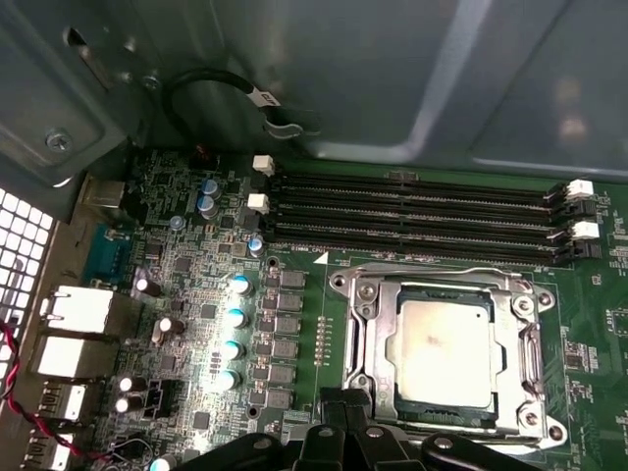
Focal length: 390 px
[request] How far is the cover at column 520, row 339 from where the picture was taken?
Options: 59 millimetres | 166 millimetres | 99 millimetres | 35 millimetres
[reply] 166 millimetres
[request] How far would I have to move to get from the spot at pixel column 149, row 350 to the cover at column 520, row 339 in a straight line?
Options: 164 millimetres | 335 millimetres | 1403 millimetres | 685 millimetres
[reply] 164 millimetres
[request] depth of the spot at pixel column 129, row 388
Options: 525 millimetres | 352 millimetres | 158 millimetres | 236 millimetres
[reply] 158 millimetres
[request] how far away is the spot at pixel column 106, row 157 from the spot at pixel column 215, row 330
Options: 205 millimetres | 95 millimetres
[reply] 95 millimetres
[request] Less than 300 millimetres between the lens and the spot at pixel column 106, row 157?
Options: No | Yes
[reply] Yes
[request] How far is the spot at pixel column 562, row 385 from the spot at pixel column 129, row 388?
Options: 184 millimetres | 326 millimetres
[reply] 184 millimetres
